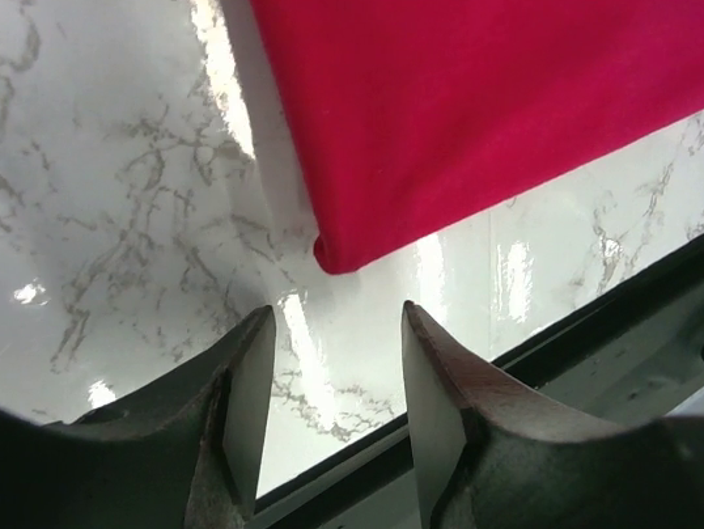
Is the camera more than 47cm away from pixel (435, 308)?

no

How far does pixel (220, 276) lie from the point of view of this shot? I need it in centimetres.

13.8cm or so.

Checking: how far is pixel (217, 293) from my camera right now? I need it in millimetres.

The depth is 140mm.

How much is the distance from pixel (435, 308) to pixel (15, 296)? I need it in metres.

Straight line: 0.131m.

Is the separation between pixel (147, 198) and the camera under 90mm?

no

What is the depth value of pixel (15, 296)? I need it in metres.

0.113m.

